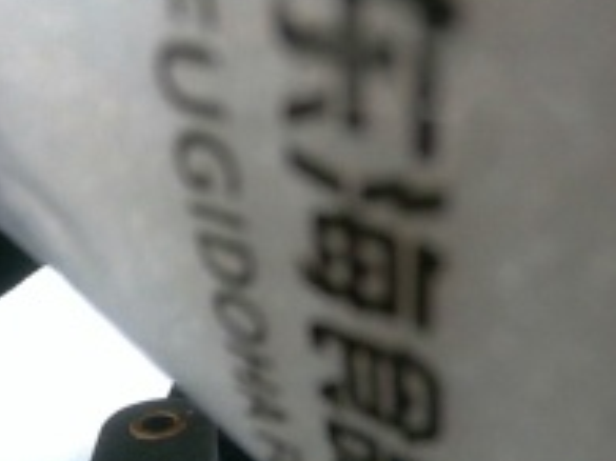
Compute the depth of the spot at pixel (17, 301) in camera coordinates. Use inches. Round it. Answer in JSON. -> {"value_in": 14}
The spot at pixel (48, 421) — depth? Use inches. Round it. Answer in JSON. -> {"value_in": 11}
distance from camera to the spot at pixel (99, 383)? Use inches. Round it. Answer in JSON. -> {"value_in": 12}
